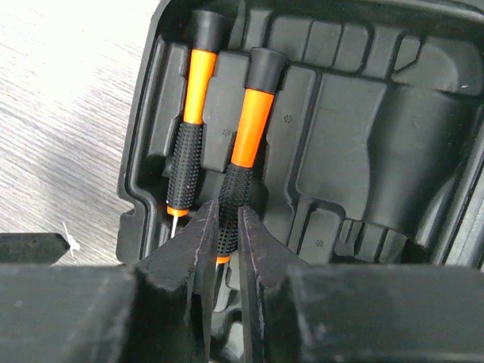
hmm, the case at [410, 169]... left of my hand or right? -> Looks like right.
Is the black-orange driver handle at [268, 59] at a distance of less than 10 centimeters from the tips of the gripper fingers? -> yes
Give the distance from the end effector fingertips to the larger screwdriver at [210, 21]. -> Looks like 8.2 centimeters.
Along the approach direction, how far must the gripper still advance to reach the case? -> 1.0 centimeters from the fingertips.
